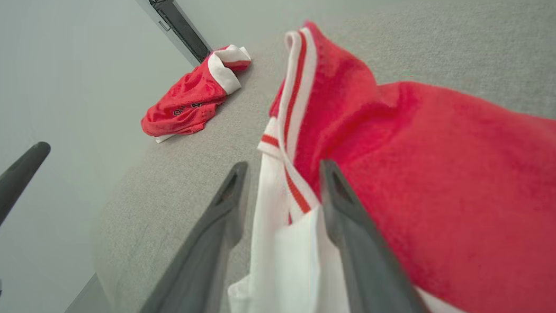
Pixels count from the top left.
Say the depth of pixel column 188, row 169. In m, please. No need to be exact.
Approximately 0.32 meters

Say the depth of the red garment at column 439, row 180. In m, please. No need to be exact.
Approximately 0.14 meters

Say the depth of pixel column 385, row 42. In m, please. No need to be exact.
Approximately 0.27 meters

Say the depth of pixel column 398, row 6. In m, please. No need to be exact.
Approximately 0.31 meters

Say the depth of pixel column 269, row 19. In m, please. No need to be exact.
Approximately 0.84 meters

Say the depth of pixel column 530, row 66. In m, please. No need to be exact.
Approximately 0.17 meters

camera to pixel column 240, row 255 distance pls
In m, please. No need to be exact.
Approximately 0.19 meters

